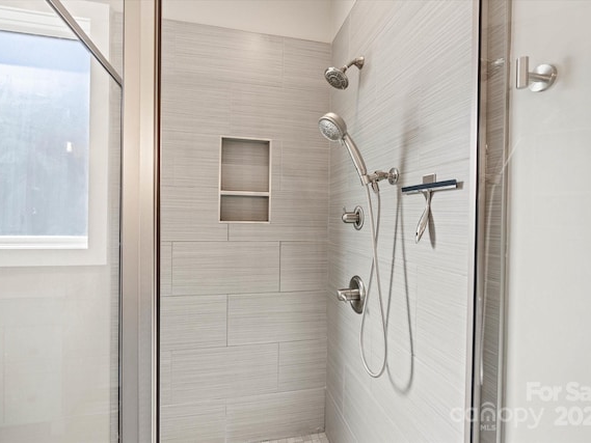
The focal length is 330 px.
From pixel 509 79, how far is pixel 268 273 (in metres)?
1.23

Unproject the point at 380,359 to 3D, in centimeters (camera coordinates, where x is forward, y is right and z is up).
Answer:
(114, 29, -47)

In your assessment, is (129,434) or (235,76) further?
(235,76)

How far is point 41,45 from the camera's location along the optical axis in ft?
1.97

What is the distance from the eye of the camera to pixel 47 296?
0.62m

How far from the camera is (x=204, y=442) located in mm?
1546

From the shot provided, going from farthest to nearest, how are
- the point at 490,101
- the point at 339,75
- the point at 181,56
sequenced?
1. the point at 181,56
2. the point at 339,75
3. the point at 490,101

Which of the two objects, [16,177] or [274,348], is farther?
[274,348]

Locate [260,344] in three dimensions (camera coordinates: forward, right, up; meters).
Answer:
(1.61, -0.17, -0.59)

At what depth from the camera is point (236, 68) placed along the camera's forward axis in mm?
1559

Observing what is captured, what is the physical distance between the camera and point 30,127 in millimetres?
578

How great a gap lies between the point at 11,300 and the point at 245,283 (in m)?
1.07

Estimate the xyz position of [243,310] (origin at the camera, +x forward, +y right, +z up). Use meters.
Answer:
(1.58, -0.24, -0.42)

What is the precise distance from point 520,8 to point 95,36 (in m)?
0.85

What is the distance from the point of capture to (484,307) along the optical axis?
69 centimetres

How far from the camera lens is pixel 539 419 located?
0.57m

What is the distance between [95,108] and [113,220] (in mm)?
241

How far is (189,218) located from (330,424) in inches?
47.0

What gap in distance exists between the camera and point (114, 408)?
72 cm

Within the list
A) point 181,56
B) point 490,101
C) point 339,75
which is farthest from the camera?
point 181,56

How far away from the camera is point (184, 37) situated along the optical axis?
151cm

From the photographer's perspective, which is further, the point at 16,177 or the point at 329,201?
the point at 329,201

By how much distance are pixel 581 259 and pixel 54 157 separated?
917mm
